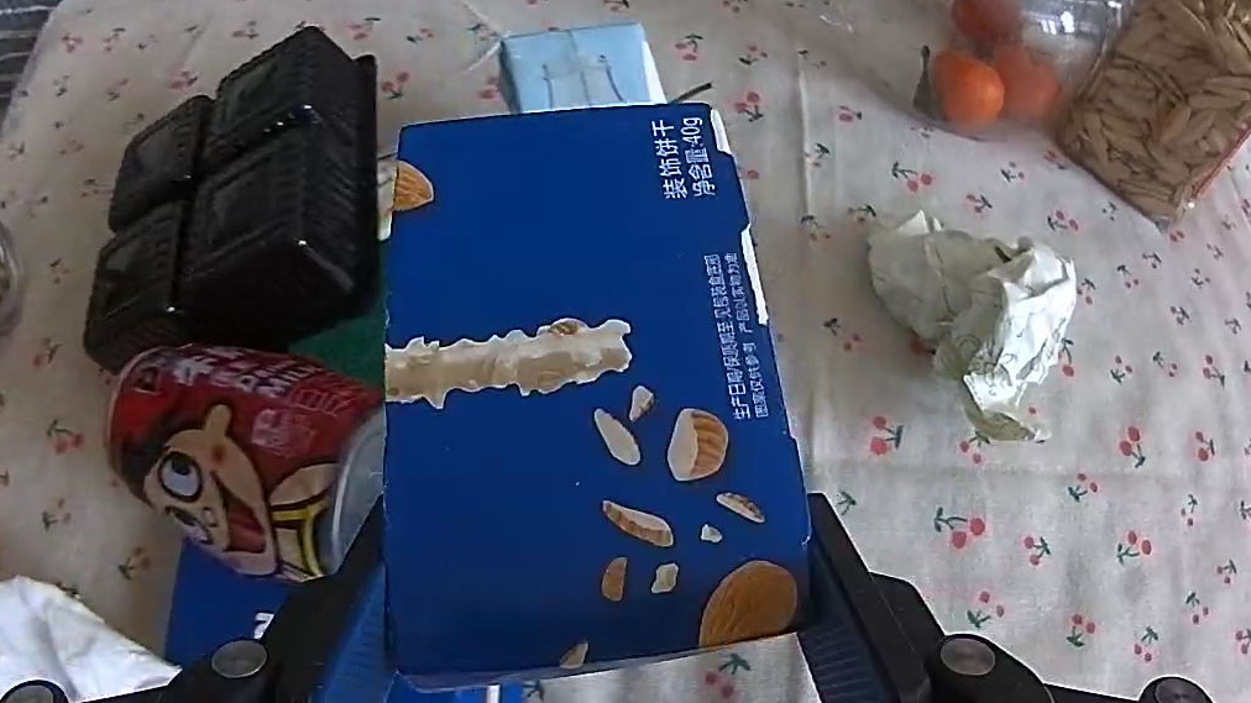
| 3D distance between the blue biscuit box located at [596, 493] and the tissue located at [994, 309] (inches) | 6.6 |
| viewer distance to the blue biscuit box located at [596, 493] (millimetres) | 101 |
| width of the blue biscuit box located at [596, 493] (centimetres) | 5.6 |
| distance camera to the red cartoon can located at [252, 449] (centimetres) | 16.7 |
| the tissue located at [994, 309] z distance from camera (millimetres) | 212 |
